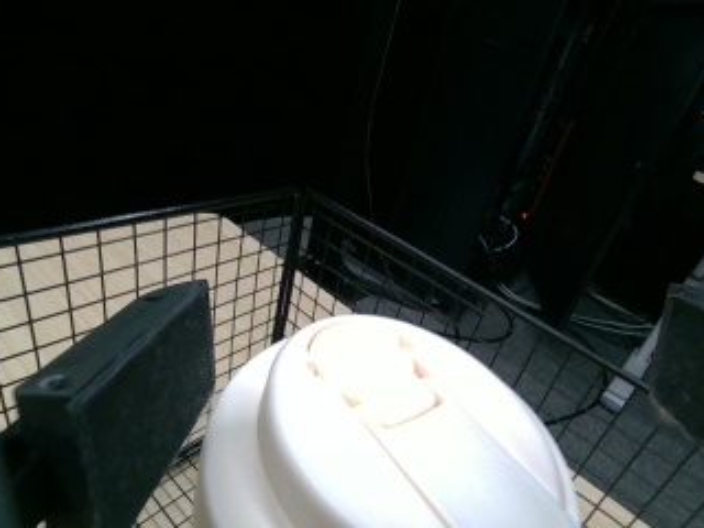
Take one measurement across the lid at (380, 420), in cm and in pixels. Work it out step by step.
Physical size ~ 6.4 cm
Edge pixels: (258, 420), (537, 420)
Size in the image = 537 - 258 = 279 px
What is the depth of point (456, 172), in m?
1.508
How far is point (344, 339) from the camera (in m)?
0.117
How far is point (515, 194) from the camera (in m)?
1.825
